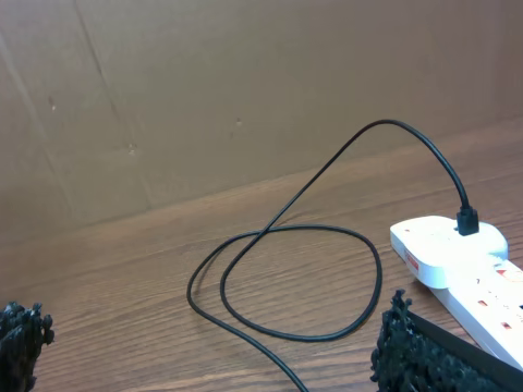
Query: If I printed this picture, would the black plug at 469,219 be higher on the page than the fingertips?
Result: yes
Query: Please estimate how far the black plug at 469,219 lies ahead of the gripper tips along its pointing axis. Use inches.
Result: 8.1 in
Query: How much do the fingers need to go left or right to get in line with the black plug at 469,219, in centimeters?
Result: right 22.7 cm
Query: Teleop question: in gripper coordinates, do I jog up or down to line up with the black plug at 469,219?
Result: down
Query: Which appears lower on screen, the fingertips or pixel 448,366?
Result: pixel 448,366
